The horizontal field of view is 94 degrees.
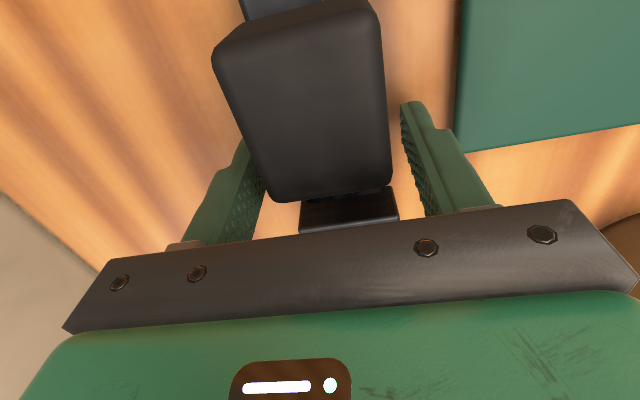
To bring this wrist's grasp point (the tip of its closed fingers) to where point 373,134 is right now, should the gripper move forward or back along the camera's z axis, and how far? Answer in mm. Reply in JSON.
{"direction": "back", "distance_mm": 62}

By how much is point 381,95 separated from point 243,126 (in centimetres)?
4.0

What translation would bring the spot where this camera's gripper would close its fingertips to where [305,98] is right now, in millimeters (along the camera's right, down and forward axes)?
(-9, 4, -68)

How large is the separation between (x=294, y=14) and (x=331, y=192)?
5.4 cm

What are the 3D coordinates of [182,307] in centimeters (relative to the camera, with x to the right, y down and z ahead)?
(-2.9, 2.2, 6.2)

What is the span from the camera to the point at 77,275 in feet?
4.748

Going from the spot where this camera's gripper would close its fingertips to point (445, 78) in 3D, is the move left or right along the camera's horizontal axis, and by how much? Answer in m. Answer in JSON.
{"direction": "right", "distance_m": 0.055}

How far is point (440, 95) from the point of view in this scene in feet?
0.489

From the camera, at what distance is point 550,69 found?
128mm

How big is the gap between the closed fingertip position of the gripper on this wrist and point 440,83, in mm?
59

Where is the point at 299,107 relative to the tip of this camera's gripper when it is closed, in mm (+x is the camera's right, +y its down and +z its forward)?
(-11, 6, -67)

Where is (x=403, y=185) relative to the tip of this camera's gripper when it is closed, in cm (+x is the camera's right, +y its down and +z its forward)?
(4.7, 2.3, 3.8)

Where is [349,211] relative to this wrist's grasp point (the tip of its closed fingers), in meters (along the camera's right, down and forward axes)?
(0.010, 0.038, 0.008)

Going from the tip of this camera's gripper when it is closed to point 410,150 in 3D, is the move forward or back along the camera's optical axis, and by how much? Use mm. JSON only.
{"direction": "back", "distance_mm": 26}

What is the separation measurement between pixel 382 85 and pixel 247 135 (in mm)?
41

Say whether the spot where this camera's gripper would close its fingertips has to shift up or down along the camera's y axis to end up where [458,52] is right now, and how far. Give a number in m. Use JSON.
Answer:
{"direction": "up", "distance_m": 0.032}

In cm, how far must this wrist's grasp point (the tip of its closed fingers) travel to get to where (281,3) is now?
6.0

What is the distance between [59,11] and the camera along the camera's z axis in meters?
0.129

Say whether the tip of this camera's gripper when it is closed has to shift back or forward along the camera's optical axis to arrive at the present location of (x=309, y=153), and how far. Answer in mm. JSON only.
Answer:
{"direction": "back", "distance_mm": 57}

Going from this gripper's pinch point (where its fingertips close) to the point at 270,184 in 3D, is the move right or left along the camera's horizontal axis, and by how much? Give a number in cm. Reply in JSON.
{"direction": "left", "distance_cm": 2.2}
